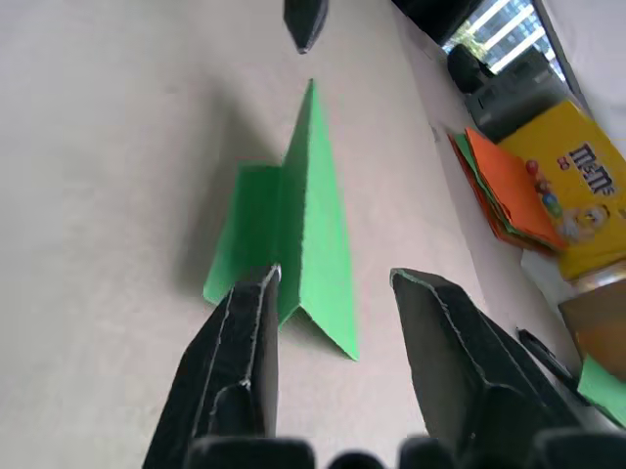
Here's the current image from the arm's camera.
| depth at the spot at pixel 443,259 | 27.0 centimeters |
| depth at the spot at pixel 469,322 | 6.9 centimeters |
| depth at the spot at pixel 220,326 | 6.8 centimeters |
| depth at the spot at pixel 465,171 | 40.8 centimeters |
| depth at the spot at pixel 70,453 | 9.3 centimeters |
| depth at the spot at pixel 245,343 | 6.4 centimeters |
